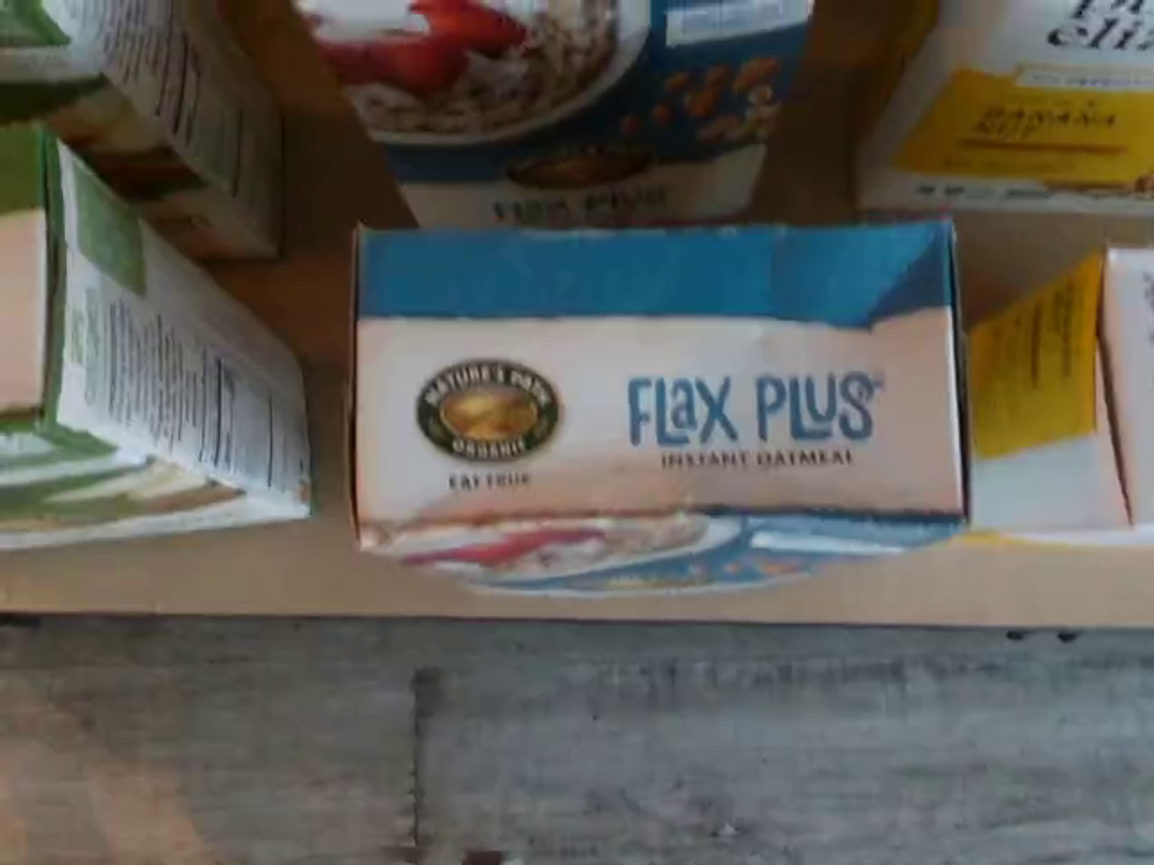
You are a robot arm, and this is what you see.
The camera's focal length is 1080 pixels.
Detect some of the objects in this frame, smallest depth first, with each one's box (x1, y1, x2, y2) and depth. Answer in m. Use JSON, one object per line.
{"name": "blue white oatmeal box", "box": [353, 222, 966, 595], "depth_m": 0.224}
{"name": "yellow white food box", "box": [970, 249, 1154, 544], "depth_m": 0.240}
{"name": "green white food box", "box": [0, 126, 310, 550], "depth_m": 0.258}
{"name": "blue white oatmeal box", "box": [296, 0, 813, 229], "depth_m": 0.304}
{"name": "green white food box", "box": [0, 0, 283, 260], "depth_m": 0.315}
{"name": "yellow white food box", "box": [858, 0, 1154, 214], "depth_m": 0.325}

